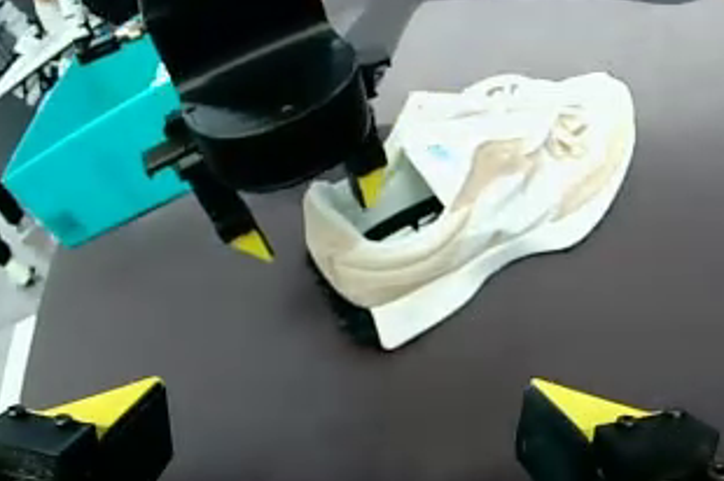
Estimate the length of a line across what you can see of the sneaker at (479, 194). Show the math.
Actual span ≈ 13.2 cm
Edge pixels: (421, 94), (516, 258)
Span in pixels = √((516 − 421)² + (258 − 94)²) = 190 px
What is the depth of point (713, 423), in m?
0.214
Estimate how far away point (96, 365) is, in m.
0.434
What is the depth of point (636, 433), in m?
0.070
